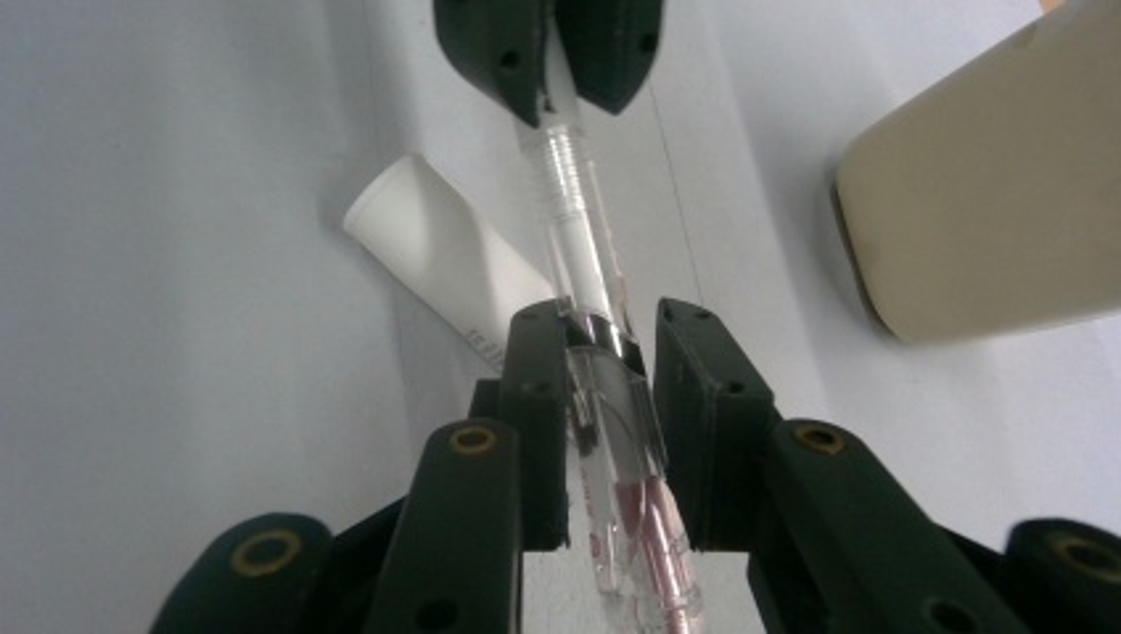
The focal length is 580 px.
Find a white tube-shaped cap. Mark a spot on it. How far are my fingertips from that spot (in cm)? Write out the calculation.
Where the fingertips would meet: pixel (604, 349), depth ≈ 11.2 cm
White tube-shaped cap: pixel (440, 265), depth ≈ 12.4 cm
Forward = object depth − fingertip depth = 12.4 − 11.2 = 1.2 cm
Right of the fingertips ≈ -3.5 cm
Down from the fingertips ≈ -1.7 cm
Total distance = √(forward² + right² + down²) = √(1.2² + (-3.5)² + (-1.7)²) = 4.1 cm
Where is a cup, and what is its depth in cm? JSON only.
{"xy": [987, 199], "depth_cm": 16.1}
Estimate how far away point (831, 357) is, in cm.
19.2
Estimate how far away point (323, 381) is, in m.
0.128
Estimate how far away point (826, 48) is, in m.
0.240
